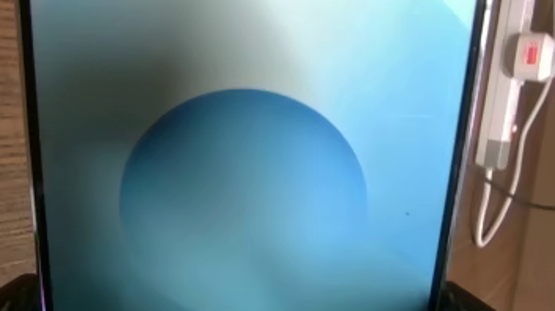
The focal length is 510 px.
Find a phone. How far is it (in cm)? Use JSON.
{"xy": [252, 40], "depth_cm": 7.6}
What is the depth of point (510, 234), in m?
0.774
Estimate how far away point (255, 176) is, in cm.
8.2
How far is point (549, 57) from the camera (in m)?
0.525
